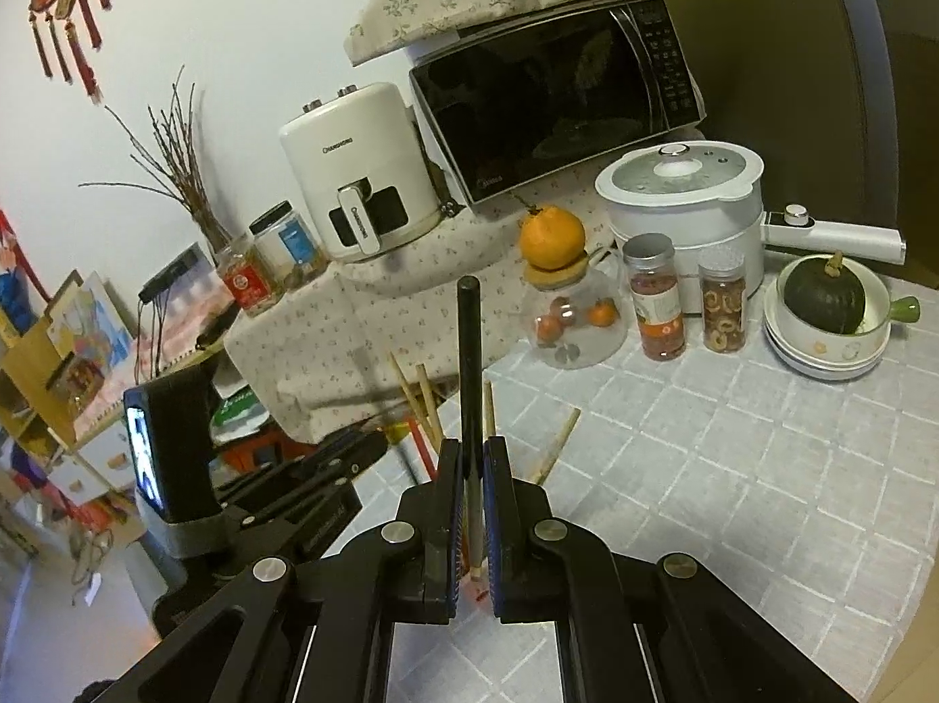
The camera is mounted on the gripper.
Could you tell me the width of the squash at pixel column 553, row 236, in metres? Number only.
0.075
Who's closer to the camera, the microwave at pixel column 526, row 98 or the grey checked cloth at pixel column 808, row 492?
grey checked cloth
